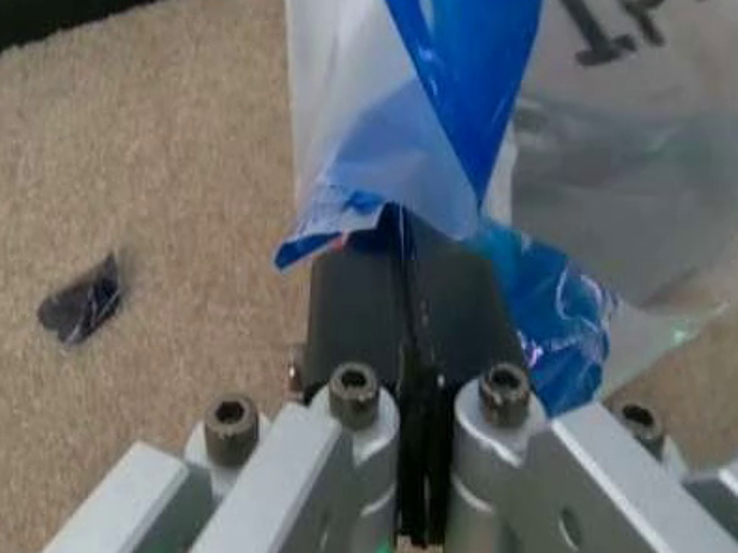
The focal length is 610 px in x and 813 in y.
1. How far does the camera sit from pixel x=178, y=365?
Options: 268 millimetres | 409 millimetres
409 millimetres
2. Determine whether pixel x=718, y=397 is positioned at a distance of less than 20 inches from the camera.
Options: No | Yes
Yes
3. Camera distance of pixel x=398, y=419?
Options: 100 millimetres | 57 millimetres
100 millimetres
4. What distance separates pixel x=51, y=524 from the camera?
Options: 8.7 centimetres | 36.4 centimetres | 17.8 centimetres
36.4 centimetres
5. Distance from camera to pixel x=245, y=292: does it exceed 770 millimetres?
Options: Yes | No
No
